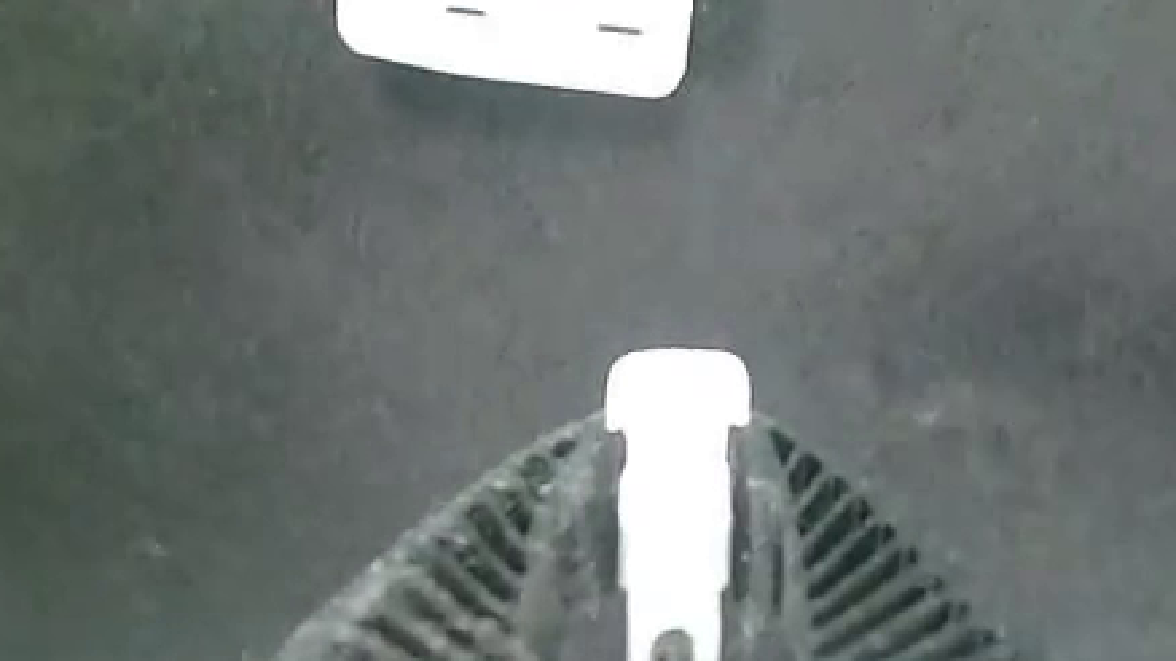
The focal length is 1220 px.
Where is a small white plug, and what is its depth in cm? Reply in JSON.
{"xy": [677, 399], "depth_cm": 12.7}
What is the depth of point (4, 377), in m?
0.209
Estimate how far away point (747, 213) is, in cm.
19.7
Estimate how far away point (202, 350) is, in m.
0.207
